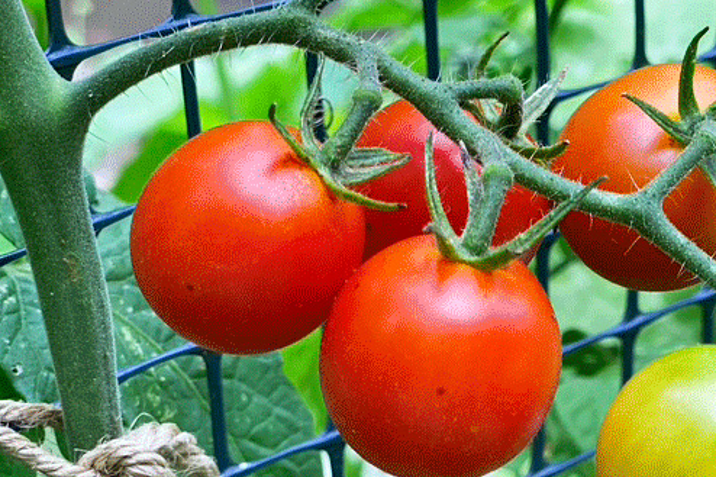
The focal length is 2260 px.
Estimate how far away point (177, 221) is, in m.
0.268
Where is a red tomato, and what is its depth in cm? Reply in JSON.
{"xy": [438, 363], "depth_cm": 26.0}
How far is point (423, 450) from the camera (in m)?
0.267
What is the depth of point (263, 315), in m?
0.270
